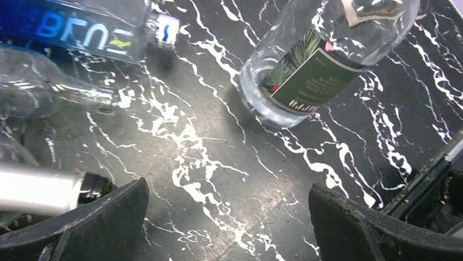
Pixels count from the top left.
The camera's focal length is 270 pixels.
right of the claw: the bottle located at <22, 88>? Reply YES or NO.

NO

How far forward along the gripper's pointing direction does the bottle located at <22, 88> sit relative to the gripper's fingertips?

about 11.6 cm

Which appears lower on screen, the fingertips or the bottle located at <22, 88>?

the fingertips

